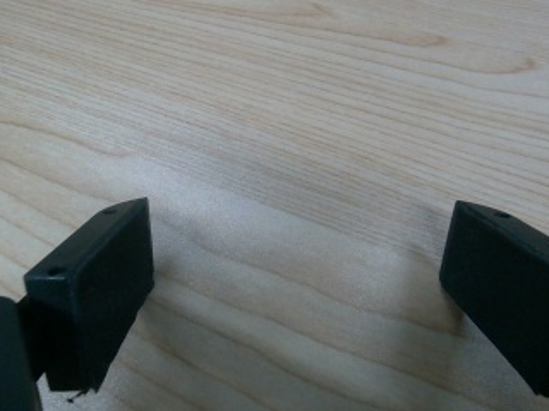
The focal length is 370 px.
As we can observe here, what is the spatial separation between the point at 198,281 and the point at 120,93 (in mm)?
76

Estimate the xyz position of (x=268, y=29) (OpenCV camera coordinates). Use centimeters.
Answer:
(-0.3, -7.0, 14.7)

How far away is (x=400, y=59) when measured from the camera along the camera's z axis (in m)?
0.141

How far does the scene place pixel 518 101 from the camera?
0.434 feet

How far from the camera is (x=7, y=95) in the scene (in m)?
0.129

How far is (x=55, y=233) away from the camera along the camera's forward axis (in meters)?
0.104

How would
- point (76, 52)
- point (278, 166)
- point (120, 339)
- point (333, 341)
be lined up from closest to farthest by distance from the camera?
point (120, 339) → point (333, 341) → point (278, 166) → point (76, 52)

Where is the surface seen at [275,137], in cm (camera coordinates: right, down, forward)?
(0.0, -2.2, 12.2)

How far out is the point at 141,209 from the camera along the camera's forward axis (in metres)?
0.084

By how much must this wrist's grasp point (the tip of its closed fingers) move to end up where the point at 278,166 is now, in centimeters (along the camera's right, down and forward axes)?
(-0.3, -2.1, 0.4)

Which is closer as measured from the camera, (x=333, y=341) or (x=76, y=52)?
(x=333, y=341)

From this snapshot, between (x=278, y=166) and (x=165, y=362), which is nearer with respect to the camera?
(x=165, y=362)

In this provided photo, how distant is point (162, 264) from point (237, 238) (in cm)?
2.2

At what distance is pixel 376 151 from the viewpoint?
12.1cm

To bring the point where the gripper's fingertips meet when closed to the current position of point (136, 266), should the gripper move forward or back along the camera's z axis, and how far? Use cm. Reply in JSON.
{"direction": "back", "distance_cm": 3.4}

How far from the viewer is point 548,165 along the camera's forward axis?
0.120 meters

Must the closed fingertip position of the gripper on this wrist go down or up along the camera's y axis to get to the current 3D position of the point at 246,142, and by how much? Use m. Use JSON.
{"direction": "up", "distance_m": 0.029}

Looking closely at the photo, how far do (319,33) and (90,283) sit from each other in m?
0.127

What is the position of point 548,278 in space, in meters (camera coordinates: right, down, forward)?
(0.046, 0.012, 0.064)

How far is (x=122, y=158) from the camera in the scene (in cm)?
11.7

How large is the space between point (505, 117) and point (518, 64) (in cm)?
2.9

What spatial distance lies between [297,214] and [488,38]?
4.30 inches

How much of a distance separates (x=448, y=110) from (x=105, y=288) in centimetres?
12.0

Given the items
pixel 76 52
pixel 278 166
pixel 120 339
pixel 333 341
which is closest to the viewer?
pixel 120 339

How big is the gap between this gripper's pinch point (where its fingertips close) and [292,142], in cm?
3.0

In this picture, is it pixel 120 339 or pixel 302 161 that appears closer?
pixel 120 339

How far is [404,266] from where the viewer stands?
0.103 meters
